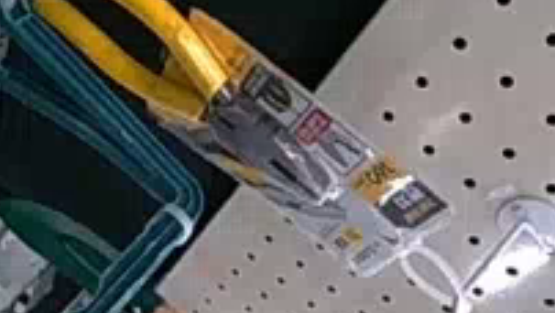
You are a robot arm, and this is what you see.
Work out how far the spot at x=300, y=78 is from the camera's viewpoint. Answer: 36.3cm
How much is the distance from the spot at x=512, y=286 to the spot at x=300, y=78? Answer: 17.8cm
How far back from the lens is the spot at x=223, y=207? Answer: 43.2cm
How far is the spot at x=339, y=86 from where the picture was taken? Answer: 33.2cm
Next: the spot at x=83, y=80 or the spot at x=512, y=286, which is closer to the camera? Answer: the spot at x=83, y=80
